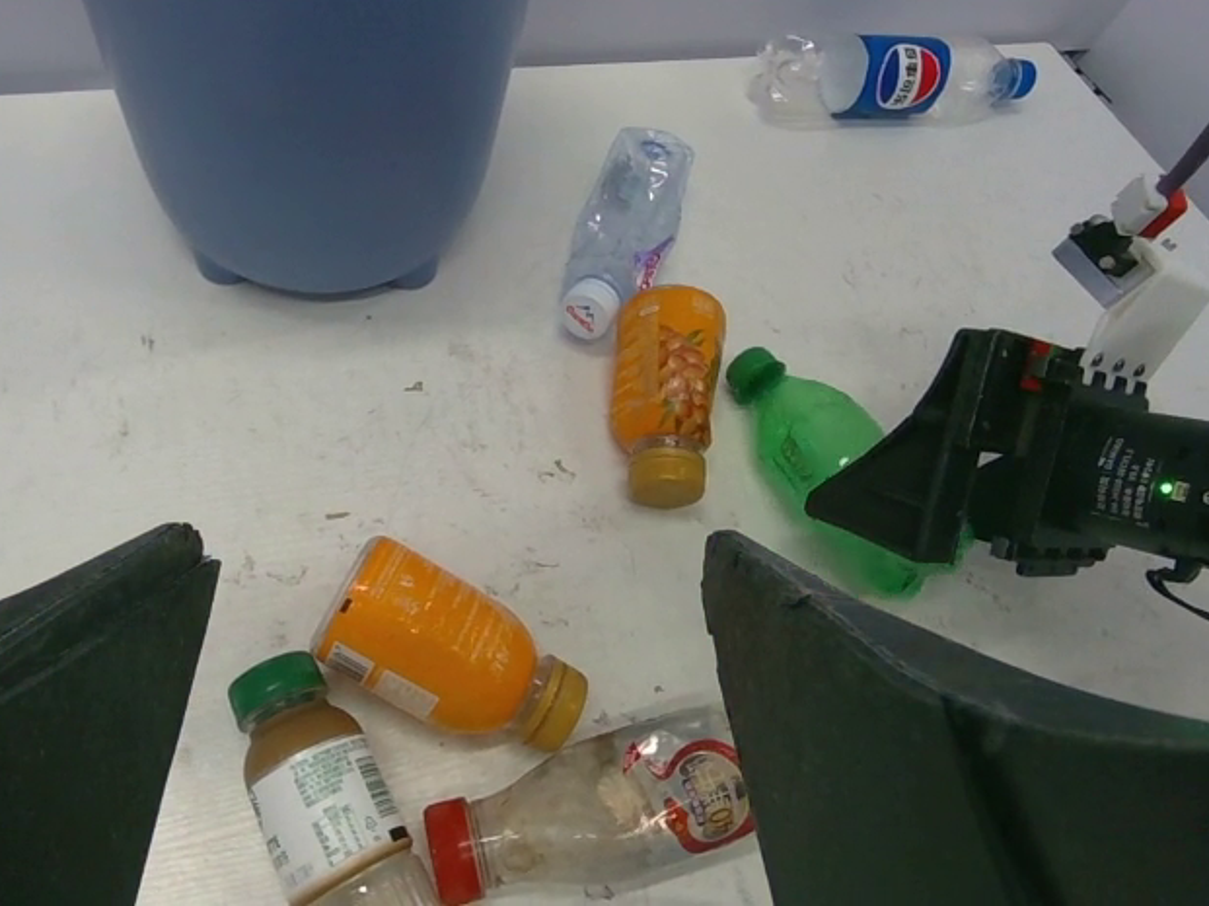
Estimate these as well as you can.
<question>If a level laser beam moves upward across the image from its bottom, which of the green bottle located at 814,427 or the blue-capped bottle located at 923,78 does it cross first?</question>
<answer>the green bottle</answer>
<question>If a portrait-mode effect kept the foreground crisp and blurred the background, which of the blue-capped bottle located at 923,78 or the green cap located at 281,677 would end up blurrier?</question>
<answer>the blue-capped bottle</answer>
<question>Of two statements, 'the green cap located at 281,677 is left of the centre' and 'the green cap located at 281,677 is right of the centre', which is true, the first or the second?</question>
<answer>the first</answer>
